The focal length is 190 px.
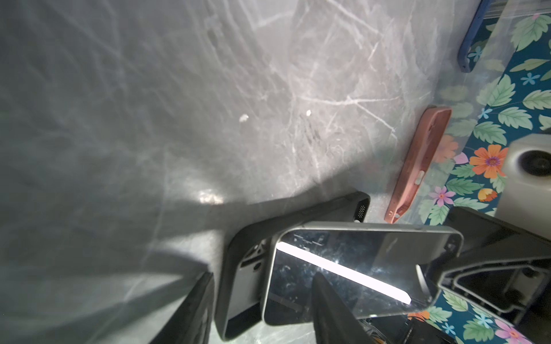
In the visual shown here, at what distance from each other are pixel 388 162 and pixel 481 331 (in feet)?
2.437

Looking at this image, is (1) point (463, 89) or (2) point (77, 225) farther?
(1) point (463, 89)

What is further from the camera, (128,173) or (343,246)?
(343,246)

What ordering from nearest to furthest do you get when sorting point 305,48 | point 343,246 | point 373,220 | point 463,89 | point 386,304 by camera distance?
point 305,48 < point 343,246 < point 386,304 < point 373,220 < point 463,89

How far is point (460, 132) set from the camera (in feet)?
1.377

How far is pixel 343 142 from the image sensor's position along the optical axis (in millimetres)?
133

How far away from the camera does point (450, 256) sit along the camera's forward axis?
148mm

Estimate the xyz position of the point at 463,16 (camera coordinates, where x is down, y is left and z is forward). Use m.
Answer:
(-0.143, -0.194, 0.186)

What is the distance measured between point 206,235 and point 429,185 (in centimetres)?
51.0

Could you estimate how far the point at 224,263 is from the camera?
0.102m

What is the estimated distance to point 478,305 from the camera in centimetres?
14.7

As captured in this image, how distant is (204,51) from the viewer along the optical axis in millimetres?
61

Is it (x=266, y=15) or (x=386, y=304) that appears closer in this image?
(x=266, y=15)

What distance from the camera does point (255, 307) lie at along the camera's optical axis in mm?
119

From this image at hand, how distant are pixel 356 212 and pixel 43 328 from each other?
183 mm

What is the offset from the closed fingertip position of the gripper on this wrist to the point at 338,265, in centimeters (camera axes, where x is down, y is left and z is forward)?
(0.3, -4.7, 2.6)

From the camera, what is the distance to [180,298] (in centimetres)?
9.2

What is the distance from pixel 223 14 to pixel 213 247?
8.8 cm

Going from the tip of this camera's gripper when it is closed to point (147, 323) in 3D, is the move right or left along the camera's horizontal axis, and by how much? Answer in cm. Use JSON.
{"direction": "left", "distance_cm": 5.1}

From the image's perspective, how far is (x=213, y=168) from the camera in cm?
7.8

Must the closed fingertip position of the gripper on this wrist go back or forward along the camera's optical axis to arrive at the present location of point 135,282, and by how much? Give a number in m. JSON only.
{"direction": "back", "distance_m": 0.019}

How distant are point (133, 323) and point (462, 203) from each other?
2.750ft

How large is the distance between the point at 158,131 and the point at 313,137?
3.13 inches

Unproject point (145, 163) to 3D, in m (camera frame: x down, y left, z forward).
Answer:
(-0.003, 0.039, 0.062)

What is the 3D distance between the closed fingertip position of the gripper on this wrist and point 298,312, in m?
0.047

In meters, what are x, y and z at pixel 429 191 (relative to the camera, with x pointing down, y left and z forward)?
(0.038, -0.381, 0.442)

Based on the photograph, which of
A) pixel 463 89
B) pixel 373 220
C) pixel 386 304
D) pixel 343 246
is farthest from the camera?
pixel 463 89
